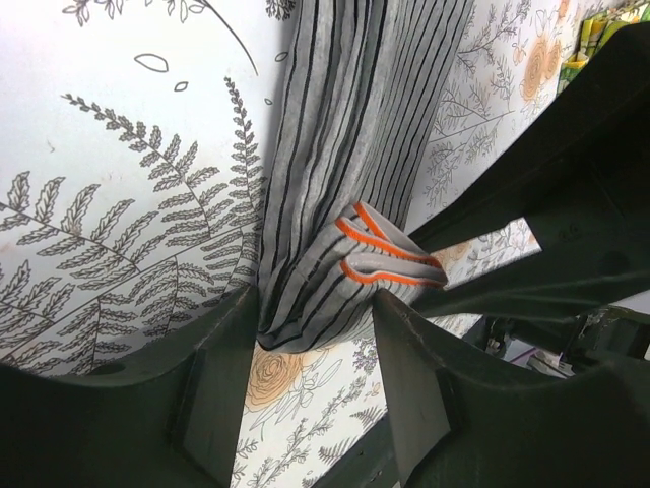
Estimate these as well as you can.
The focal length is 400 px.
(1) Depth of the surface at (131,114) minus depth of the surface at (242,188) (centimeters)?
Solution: -3.3 centimeters
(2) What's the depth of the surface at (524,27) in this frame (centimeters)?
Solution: 26.1 centimeters
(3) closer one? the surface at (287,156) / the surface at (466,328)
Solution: the surface at (287,156)
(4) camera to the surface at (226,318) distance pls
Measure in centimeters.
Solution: 10.8 centimeters
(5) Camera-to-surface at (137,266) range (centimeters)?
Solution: 11.5 centimeters
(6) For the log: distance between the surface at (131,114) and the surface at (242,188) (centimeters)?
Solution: 4.2 centimeters
